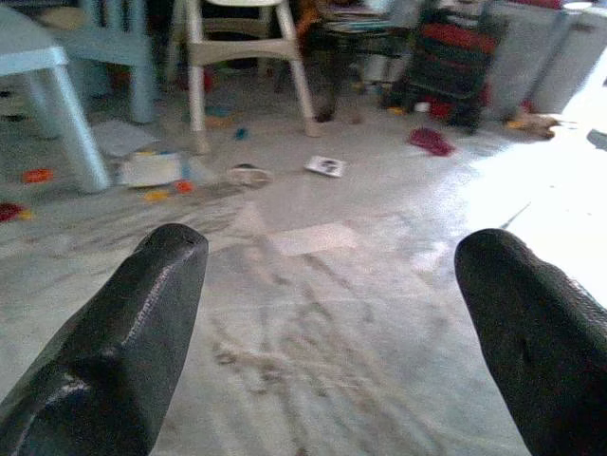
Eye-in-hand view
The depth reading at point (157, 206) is 120.2 centimetres.
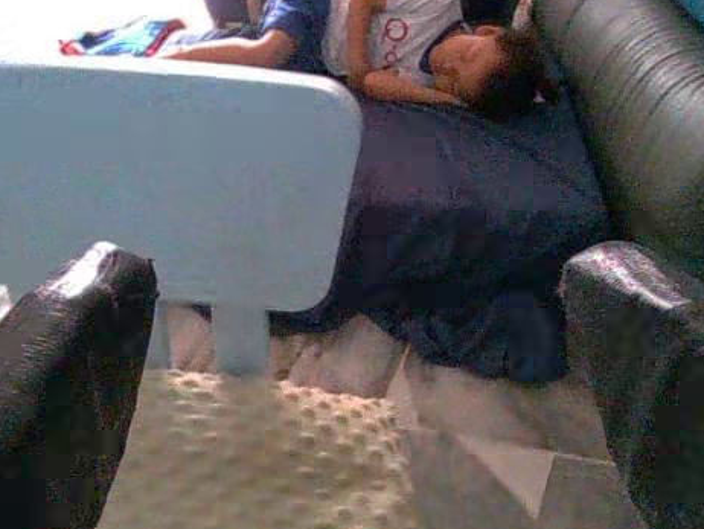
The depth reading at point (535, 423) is 92.4 centimetres.
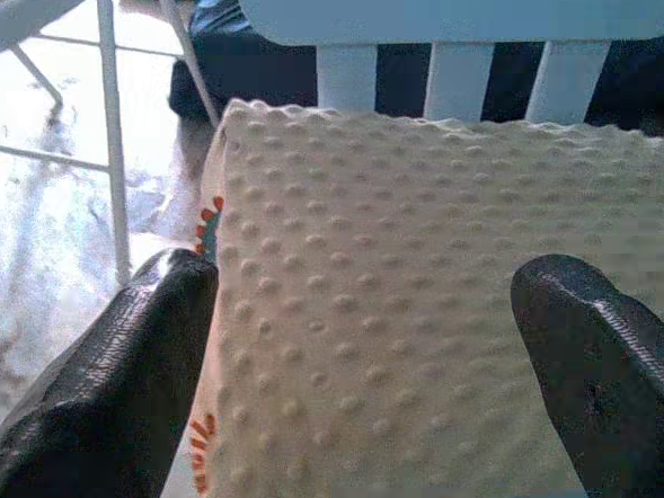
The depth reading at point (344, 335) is 22.4 centimetres.
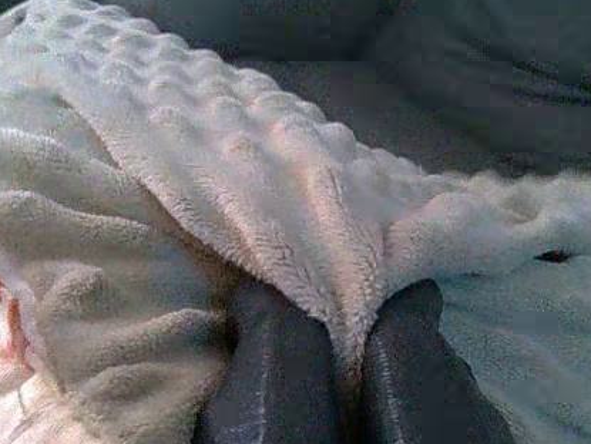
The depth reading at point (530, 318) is 11.6 centimetres.
